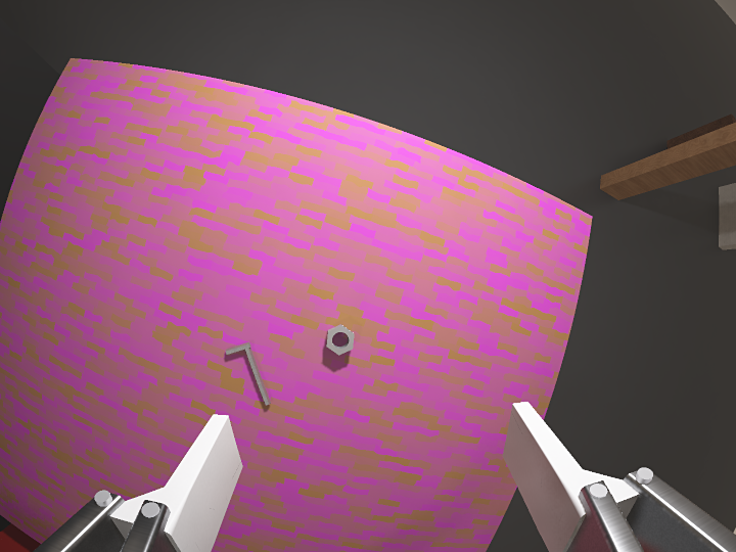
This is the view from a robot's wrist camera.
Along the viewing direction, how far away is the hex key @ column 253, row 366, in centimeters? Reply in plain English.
The hex key @ column 253, row 366 lies at roughly 34.2 centimeters from the camera.
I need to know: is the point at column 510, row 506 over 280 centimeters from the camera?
Nope.
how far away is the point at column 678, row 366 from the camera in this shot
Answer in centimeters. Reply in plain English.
The point at column 678, row 366 sits 140.6 centimeters from the camera.
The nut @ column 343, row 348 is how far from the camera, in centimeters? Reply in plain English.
The nut @ column 343, row 348 appears at a camera distance of 34.9 centimeters.
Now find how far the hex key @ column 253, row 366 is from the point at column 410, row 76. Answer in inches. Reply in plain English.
The Euclidean distance from the point at column 410, row 76 to the hex key @ column 253, row 366 measures 50.1 inches.
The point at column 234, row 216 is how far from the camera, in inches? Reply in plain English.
The depth of the point at column 234, row 216 is 13.8 inches.
